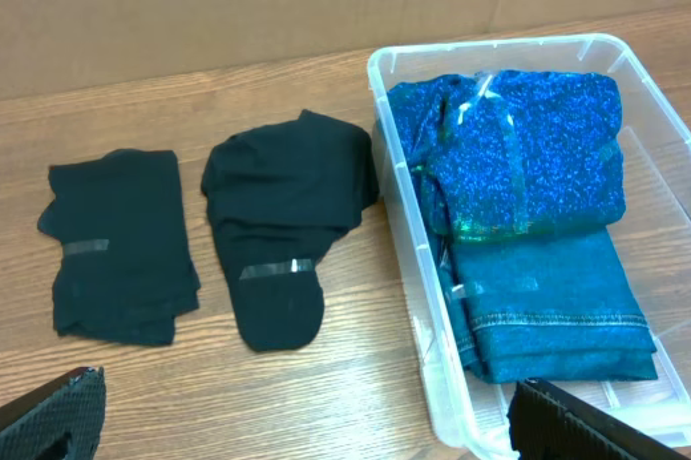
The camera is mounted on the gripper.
how much left or right till im lined up with the sparkly garment at 509,133
In cm, please. 17.7 right
how far do the fingers have to go forward to get to the sparkly garment at 509,133
In cm, please. Leave out the unit. 31.8
